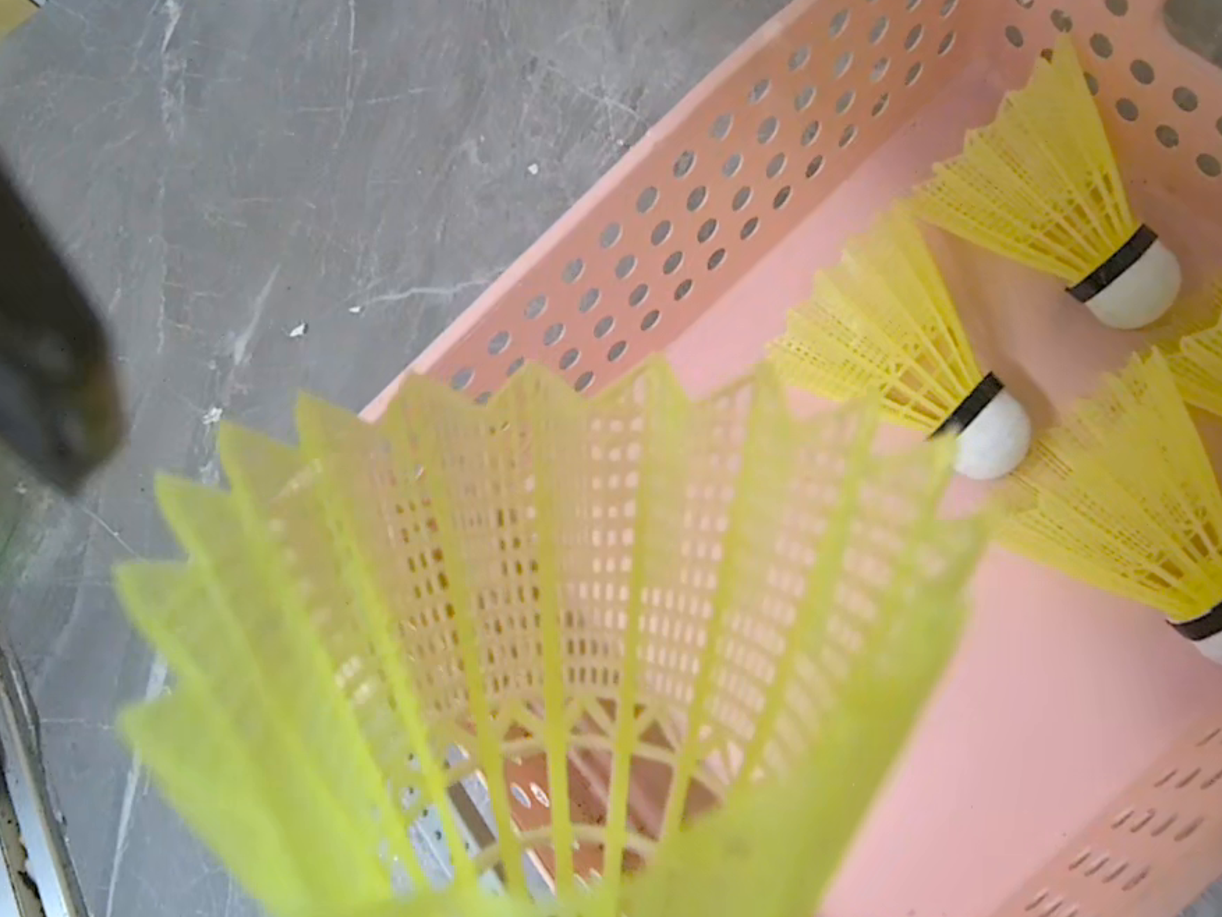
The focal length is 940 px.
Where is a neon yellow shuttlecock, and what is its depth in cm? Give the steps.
Position in the image: (1029, 193)
Edges: (990, 123), (1175, 296)
Size in pixels = sqrt((1175 - 990)^2 + (296 - 123)^2) = 253 px
Actual size: about 7.6 cm
Distance from the camera = focal length * actual size / size in pixels = 940 * 7.6 / 253 = 28.2 cm
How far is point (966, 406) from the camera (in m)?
0.28
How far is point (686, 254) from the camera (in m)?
0.31
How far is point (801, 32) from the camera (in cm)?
27.3
